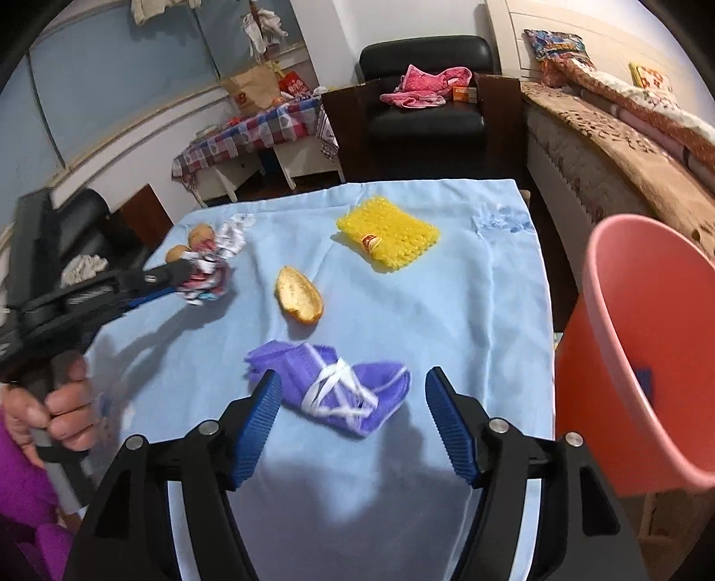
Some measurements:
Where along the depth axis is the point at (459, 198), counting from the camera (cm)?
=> ~23.0 cm
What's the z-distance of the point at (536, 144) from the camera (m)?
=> ~0.763 m
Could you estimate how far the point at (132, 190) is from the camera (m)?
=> ~1.292 m
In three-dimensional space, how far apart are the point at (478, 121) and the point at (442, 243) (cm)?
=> ~109.9 cm
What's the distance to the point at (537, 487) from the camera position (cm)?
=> ~8.3 cm
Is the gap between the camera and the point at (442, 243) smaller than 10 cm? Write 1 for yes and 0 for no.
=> 0
